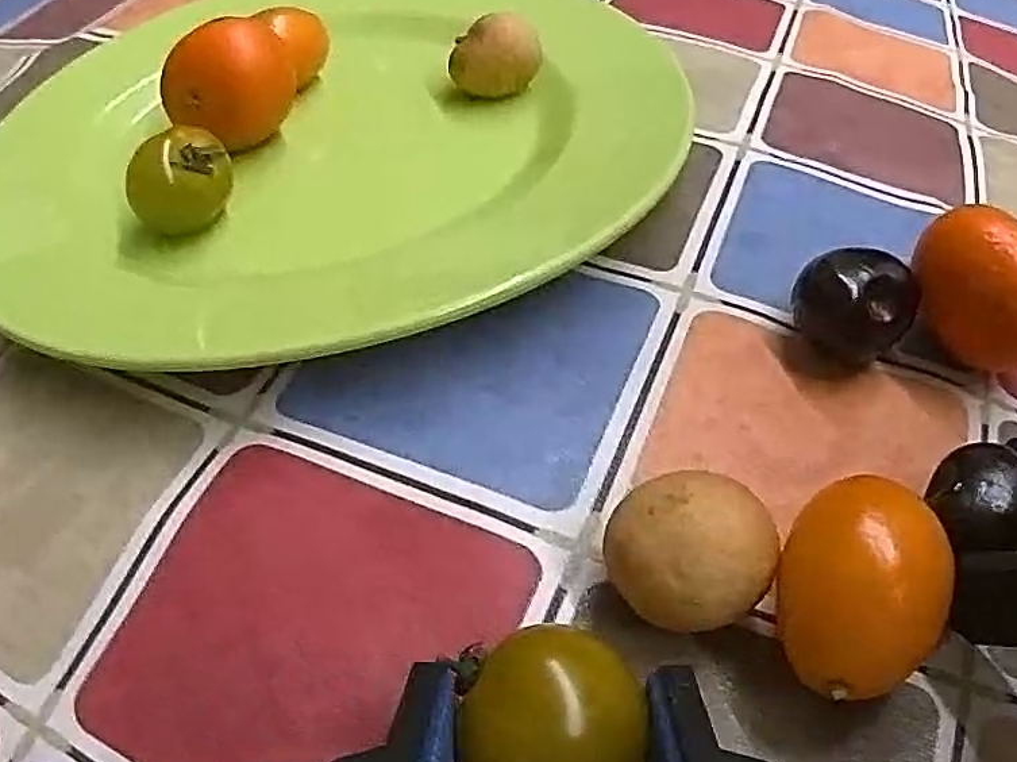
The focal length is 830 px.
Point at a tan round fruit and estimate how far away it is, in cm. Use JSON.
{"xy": [690, 543], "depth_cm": 12.8}
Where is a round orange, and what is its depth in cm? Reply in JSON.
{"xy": [870, 569], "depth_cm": 11.9}
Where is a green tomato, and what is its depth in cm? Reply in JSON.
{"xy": [555, 715], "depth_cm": 11.1}
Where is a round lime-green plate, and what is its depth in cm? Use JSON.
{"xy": [397, 208], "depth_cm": 20.4}
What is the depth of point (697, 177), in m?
0.226
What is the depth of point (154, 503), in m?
0.155
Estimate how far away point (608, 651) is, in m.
0.121
